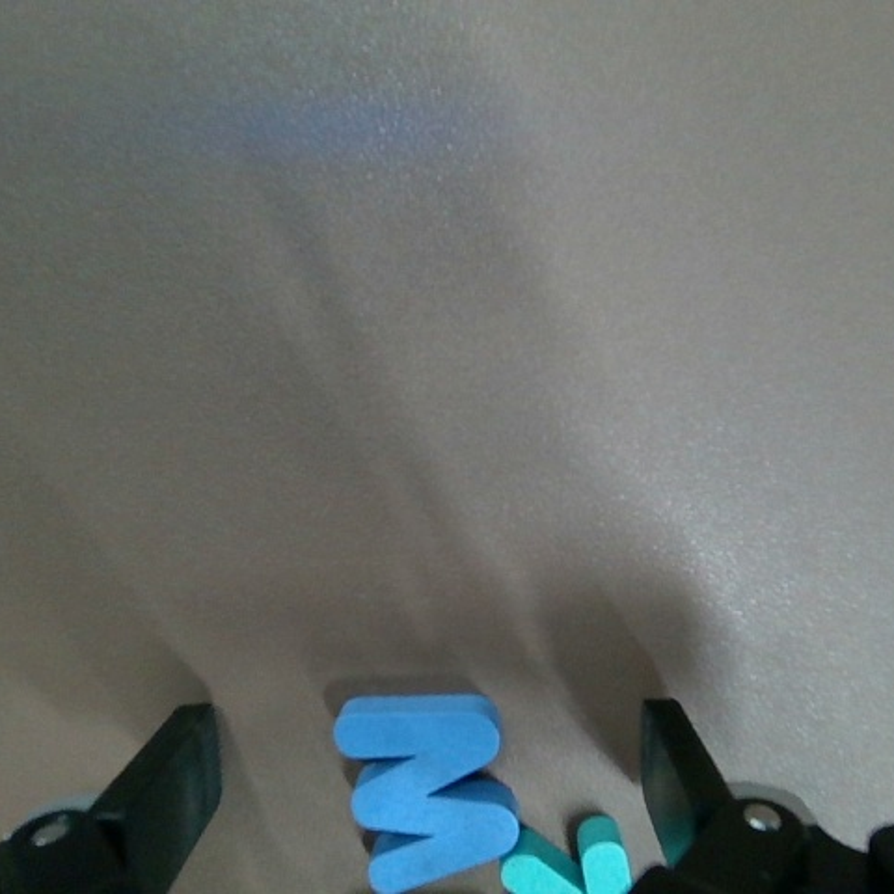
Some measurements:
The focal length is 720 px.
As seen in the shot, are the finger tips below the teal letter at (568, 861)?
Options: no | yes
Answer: no
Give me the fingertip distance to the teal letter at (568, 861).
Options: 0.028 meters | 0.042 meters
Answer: 0.042 meters
